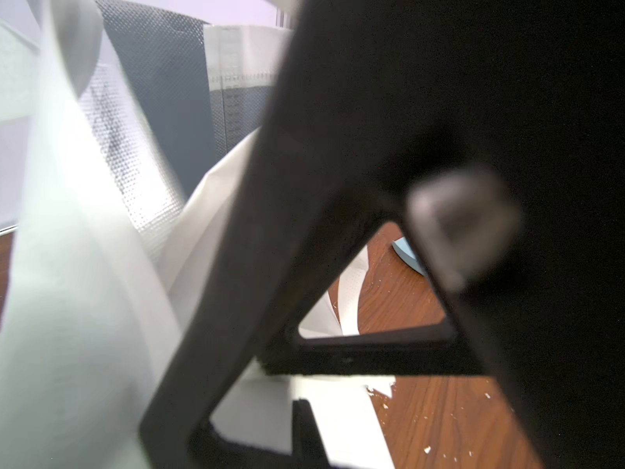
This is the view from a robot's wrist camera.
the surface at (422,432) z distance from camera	24.7 centimetres
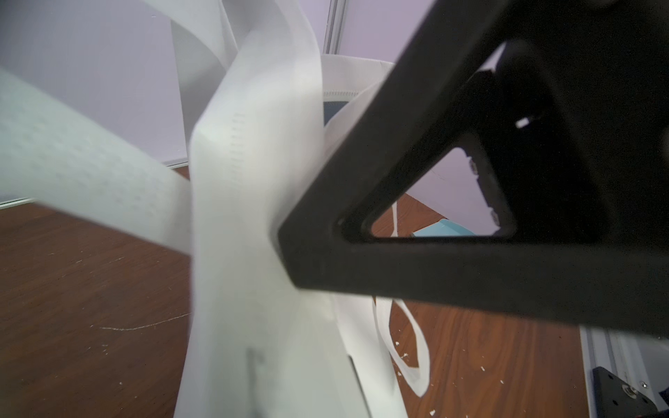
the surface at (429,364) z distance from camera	28.9 centimetres
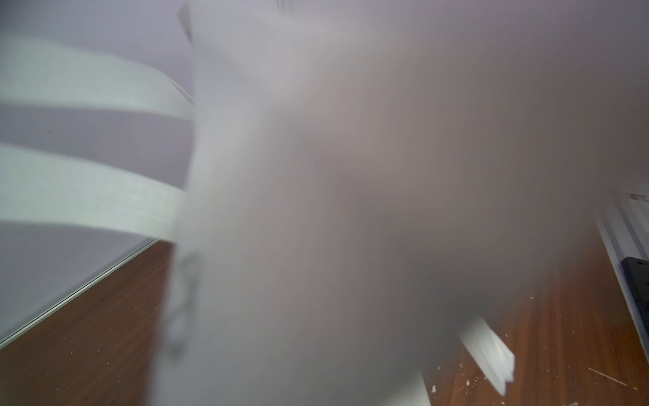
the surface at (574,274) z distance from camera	32.8 centimetres
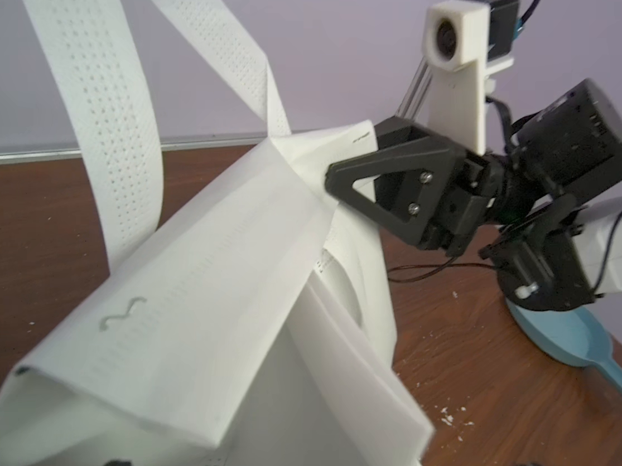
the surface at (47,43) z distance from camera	10.4 centimetres
